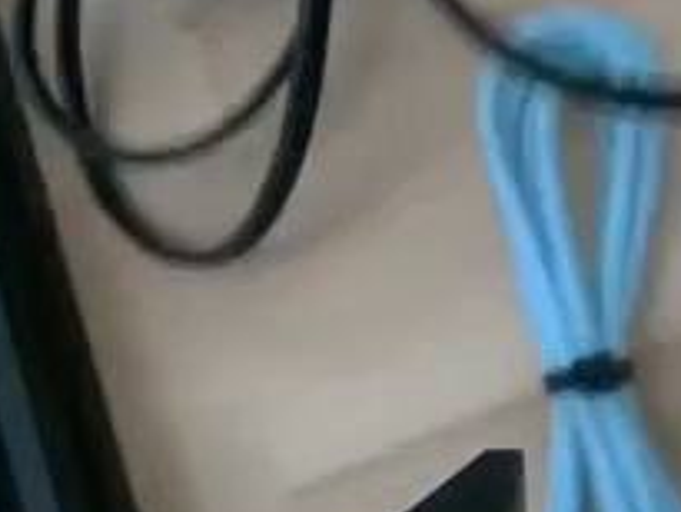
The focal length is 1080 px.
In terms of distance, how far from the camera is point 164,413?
0.191 metres

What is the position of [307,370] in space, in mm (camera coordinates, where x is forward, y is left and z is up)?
(181, 5, -19)

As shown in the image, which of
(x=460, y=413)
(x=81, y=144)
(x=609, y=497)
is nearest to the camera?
(x=609, y=497)

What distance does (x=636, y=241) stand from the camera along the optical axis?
0.509 ft

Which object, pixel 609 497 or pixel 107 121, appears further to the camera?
pixel 107 121

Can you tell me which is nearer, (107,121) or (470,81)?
(470,81)

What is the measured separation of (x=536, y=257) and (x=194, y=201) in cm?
6.2

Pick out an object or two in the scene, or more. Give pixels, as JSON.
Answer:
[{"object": "pale-blue bundled cable", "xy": [592, 453]}]

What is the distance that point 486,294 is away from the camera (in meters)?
0.170

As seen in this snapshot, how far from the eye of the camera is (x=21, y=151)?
0.198m

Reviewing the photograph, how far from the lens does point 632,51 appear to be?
0.161m

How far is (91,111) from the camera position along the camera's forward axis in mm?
197

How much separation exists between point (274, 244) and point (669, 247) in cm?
6.6

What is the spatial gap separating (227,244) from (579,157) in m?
0.059

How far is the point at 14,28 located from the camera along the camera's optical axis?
0.198m

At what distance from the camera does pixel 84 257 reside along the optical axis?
0.648 ft

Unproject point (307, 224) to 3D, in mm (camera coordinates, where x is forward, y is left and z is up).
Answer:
(184, 5, 5)

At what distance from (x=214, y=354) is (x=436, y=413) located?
40 mm
